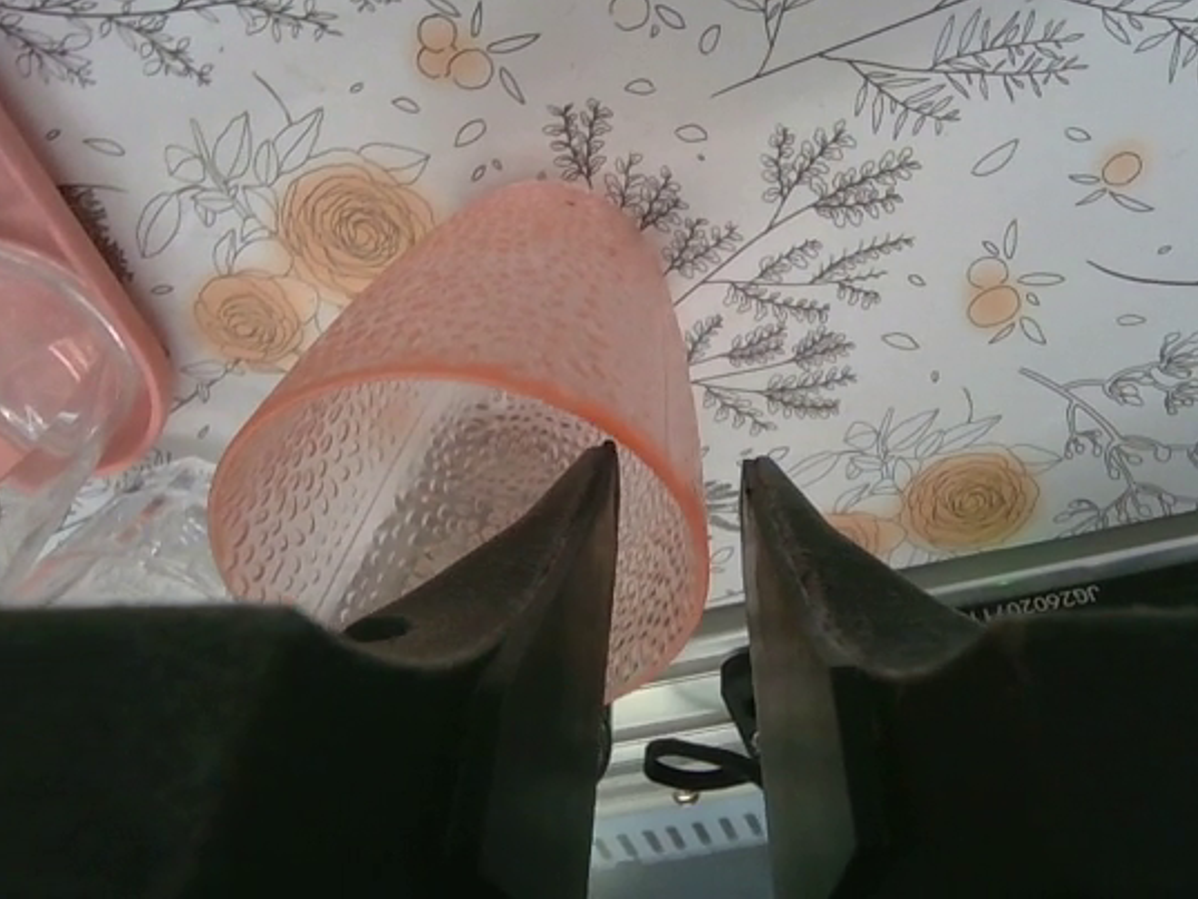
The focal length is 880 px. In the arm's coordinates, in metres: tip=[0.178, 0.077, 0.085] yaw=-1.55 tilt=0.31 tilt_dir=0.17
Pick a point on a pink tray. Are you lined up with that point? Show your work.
Pink tray: pixel (18, 206)
Where the gripper would land: (698, 268)
Error right in the picture ≈ -0.159 m
Error up in the picture ≈ 0.018 m
Picture right, in the arm's axes = (cos(yaw), sin(yaw)) = (cos(-1.55), sin(-1.55)) = (0.021, -1.000)
Picture up, in the arm's axes = (-sin(yaw), cos(yaw)) = (1.000, 0.021)
Move = error right × picture right + error up × picture up = -0.159 × (0.021, -1.000) + 0.018 × (1.000, 0.021) = (0.015, 0.159) m
New position = tip + move = (0.178, 0.077) + (0.015, 0.159) = (0.193, 0.236) m
Length of the move = √(0.015² + 0.159²) = 0.160 m
Lined up (within 0.02 m)? 0.160 ≥ 0.02, so no
